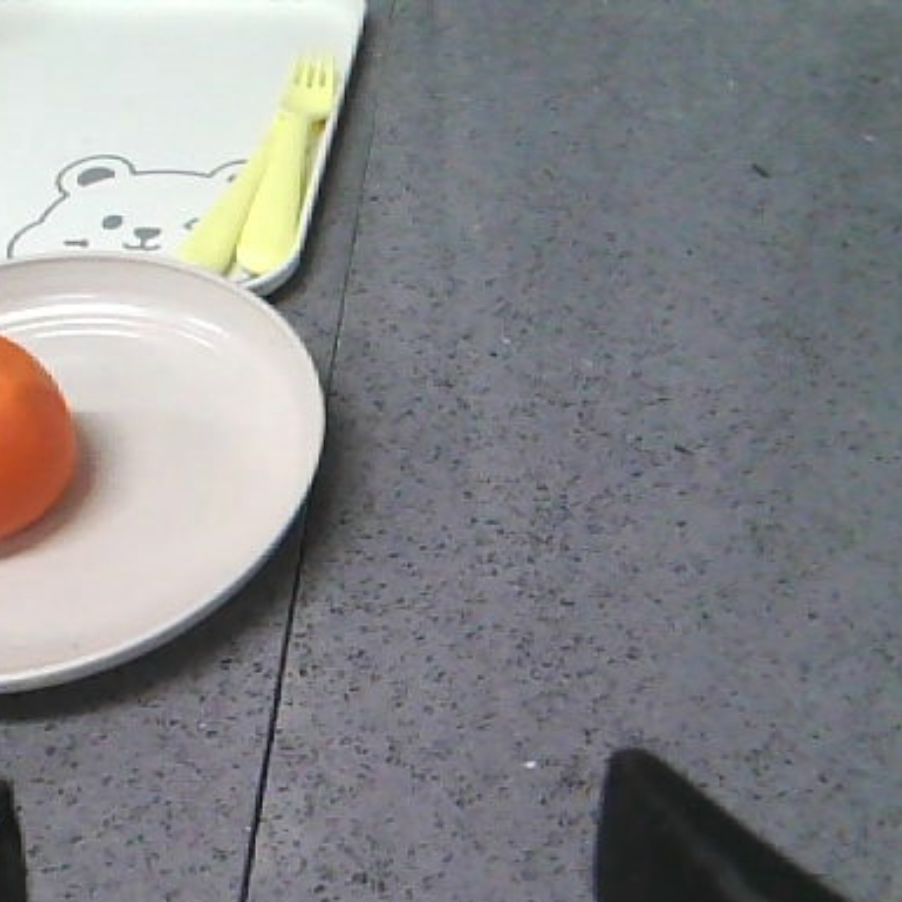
As the gripper's camera sees it, which way, up or down, to aim at the fork at (272, 221)? Shift up.
